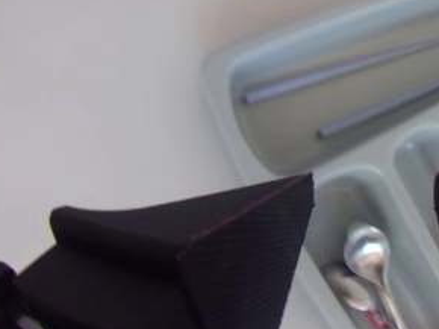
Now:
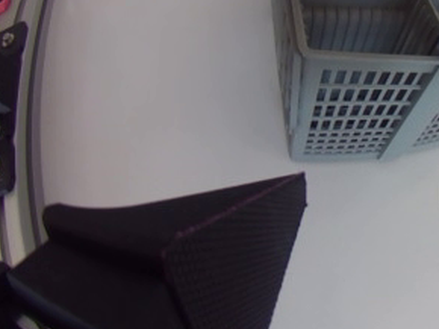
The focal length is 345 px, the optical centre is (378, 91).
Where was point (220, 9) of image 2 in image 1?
out of view
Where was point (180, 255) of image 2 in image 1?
on the gripper
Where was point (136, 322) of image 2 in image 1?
on the gripper
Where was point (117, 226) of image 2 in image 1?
on the gripper
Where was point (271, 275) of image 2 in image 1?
on the gripper
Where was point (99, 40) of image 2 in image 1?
out of view
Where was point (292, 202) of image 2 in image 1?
on the gripper
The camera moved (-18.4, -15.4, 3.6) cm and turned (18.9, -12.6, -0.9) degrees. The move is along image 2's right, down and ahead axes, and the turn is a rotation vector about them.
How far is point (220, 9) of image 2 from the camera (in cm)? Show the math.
Same point in image 1: out of view, so can't triangulate
Estimated depth ≈ 29.7 cm
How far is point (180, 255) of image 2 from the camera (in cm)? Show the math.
Same point in image 1: it moves with the camera, so can't triangulate
Estimated depth ≈ 4.5 cm
